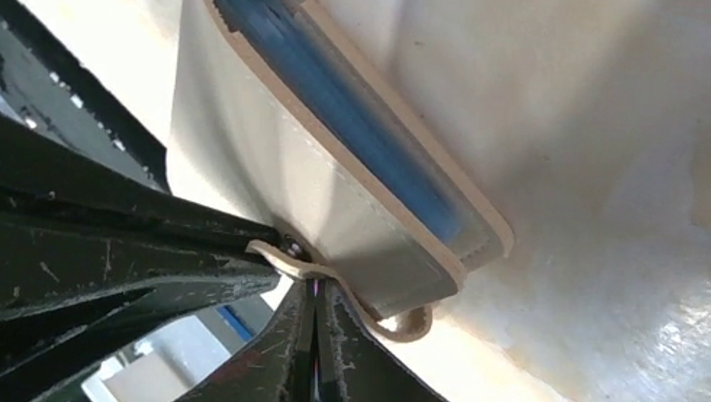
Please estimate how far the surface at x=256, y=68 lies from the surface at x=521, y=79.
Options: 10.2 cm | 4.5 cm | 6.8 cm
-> 4.5 cm
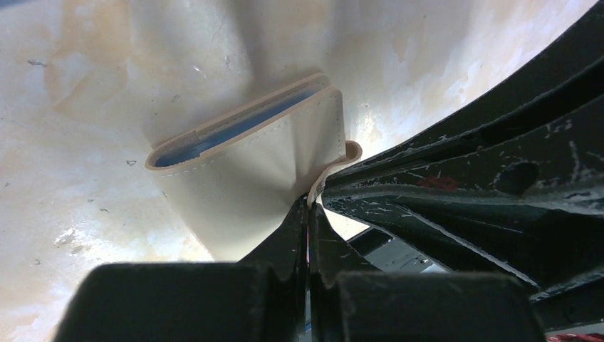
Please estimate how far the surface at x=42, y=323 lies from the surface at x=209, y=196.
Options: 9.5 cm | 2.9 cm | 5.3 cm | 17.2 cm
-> 9.5 cm
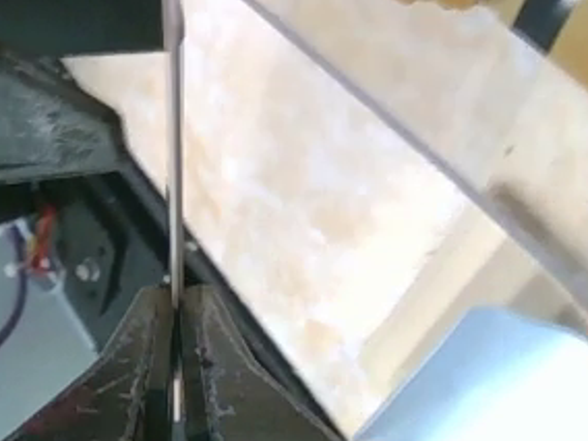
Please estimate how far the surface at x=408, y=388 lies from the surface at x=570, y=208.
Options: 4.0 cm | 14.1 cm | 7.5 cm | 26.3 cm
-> 7.5 cm
